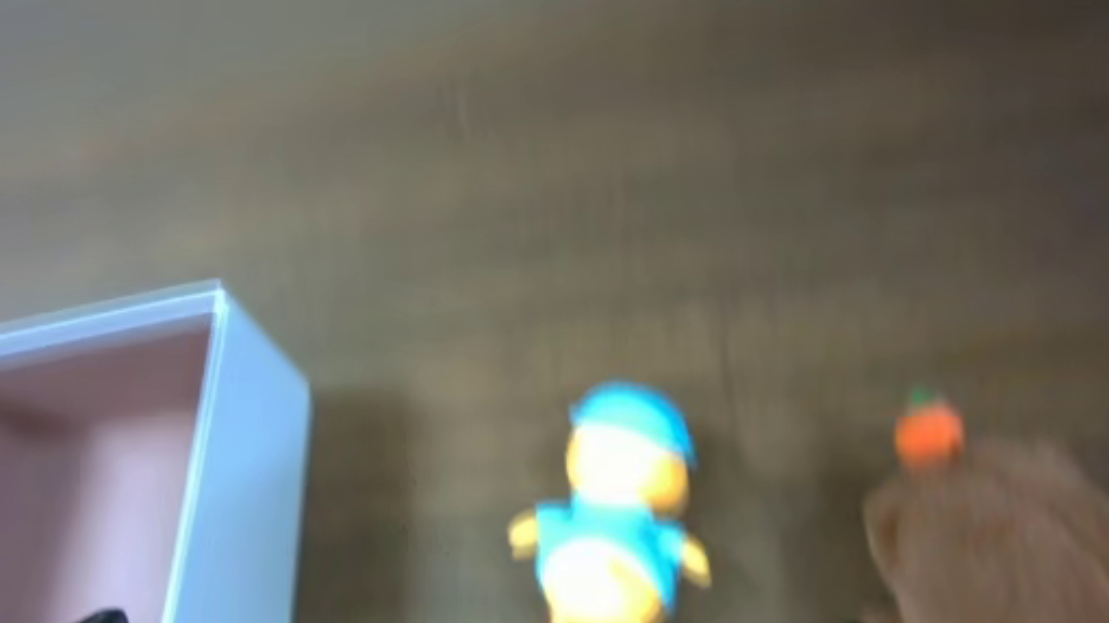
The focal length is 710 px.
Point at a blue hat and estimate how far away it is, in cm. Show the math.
Pixel: (623, 404)
Edge pixels: (585, 397), (688, 432)
Size in the image = √((688 - 585)² + (432 - 397)²) = 109 px
Actual size ≈ 4.5 cm
Distance from the camera = focal length × actual size / size in the image = 710 × 4.5 / 109 = 29.3 cm
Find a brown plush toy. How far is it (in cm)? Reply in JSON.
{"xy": [1040, 585], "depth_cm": 19.6}
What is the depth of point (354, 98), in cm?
52.1
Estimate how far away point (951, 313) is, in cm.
33.0
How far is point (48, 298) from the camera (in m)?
0.49
